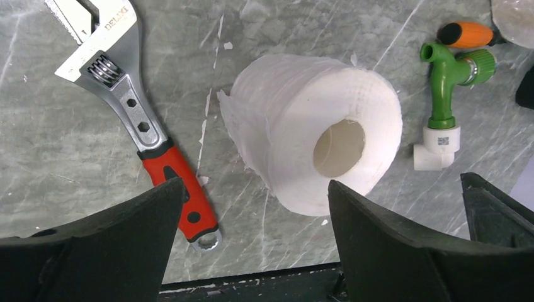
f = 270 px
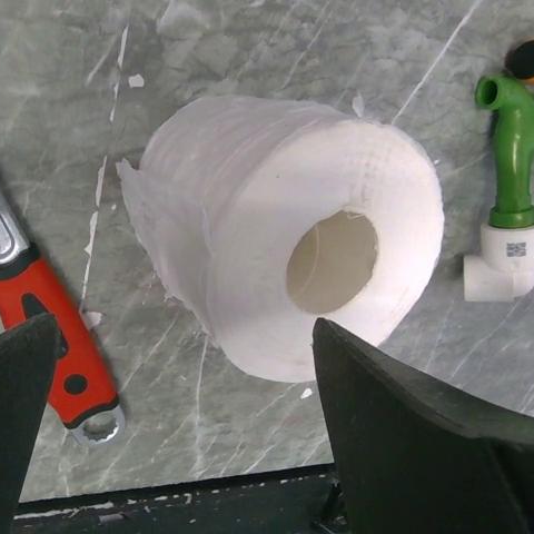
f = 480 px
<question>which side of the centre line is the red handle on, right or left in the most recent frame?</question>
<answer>left</answer>
